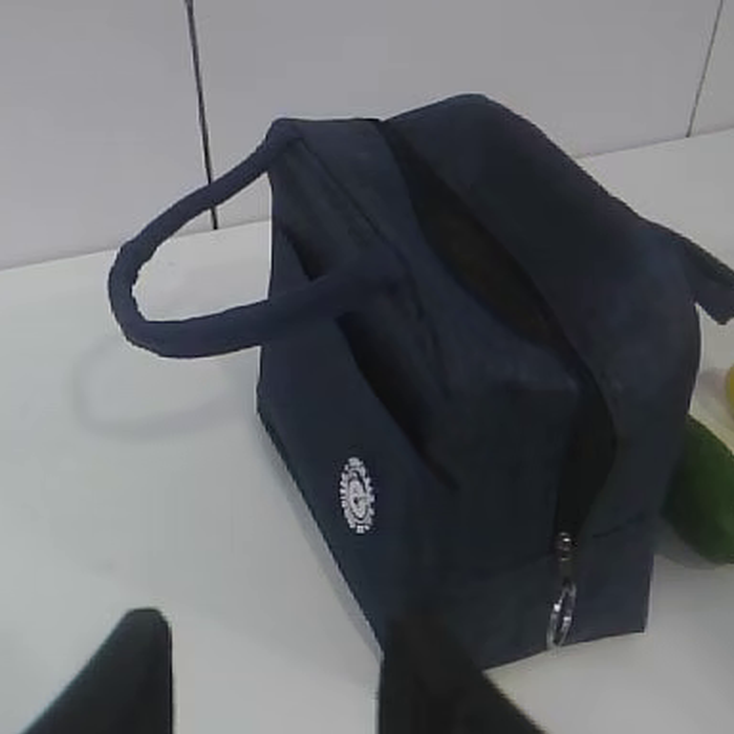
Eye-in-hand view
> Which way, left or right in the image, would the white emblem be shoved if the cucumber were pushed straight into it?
left
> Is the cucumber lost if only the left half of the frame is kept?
yes
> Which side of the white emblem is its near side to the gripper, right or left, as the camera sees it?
left
